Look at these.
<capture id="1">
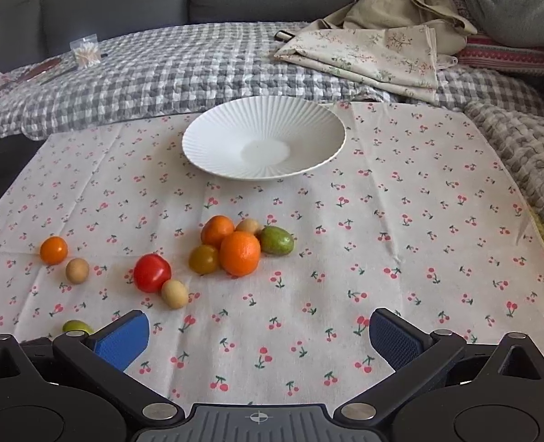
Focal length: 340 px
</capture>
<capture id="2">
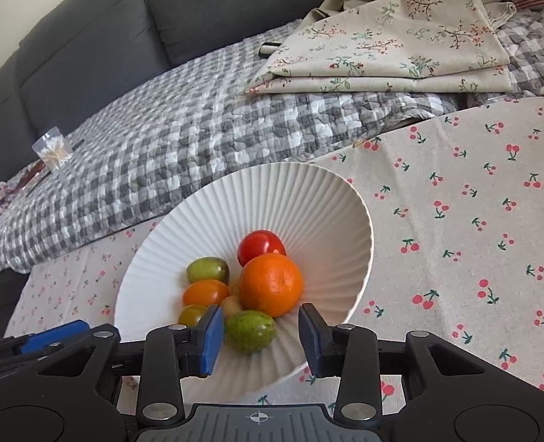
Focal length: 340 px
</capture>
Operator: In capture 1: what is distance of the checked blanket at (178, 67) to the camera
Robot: 57.9 centimetres
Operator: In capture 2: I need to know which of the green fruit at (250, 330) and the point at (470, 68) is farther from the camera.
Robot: the point at (470, 68)
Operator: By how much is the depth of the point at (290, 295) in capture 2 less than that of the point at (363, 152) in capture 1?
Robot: 24.7 centimetres
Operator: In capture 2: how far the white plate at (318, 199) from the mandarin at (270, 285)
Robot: 8.8 centimetres
